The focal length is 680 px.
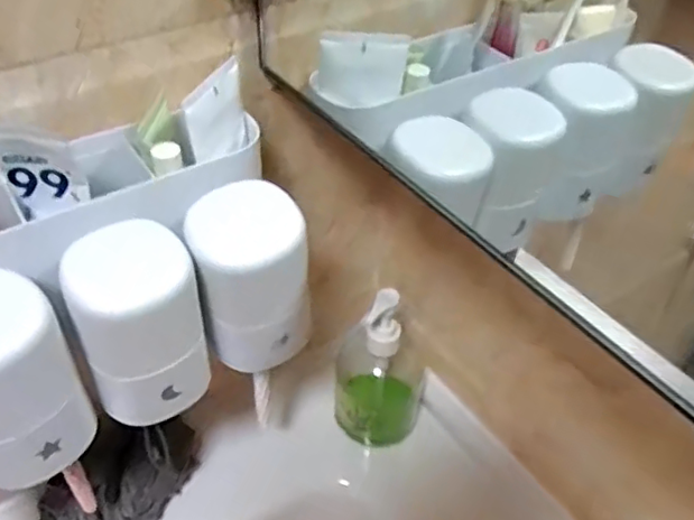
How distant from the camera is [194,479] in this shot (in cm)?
60.5

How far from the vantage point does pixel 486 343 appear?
0.573 m

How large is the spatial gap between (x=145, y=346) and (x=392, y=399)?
33.5 centimetres

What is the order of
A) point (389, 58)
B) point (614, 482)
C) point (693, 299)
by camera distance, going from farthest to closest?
point (693, 299)
point (614, 482)
point (389, 58)

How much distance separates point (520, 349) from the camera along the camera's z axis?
54.1cm

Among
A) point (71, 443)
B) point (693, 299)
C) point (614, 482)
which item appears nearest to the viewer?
point (71, 443)

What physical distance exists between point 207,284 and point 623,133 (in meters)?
0.333

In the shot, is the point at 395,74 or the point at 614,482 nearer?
the point at 395,74

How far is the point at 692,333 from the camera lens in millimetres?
1336

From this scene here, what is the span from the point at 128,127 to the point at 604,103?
0.330 m

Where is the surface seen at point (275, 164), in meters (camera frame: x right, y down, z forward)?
(-0.056, -0.075, 0.528)

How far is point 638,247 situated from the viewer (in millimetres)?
999

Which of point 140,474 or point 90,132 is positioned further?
point 140,474

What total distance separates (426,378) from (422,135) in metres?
0.292

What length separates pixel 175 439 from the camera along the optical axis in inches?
22.43

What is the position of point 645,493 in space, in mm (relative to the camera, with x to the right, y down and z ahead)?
(207, 163, 479)

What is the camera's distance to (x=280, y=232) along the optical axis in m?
0.384

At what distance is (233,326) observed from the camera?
41.0 cm

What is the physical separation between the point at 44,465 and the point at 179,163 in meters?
0.187

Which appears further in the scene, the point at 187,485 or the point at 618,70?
the point at 187,485

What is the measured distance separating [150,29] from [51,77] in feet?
0.211

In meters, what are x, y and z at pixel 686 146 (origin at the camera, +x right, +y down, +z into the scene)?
(0.441, -0.148, 0.896)

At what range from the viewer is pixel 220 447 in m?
0.621
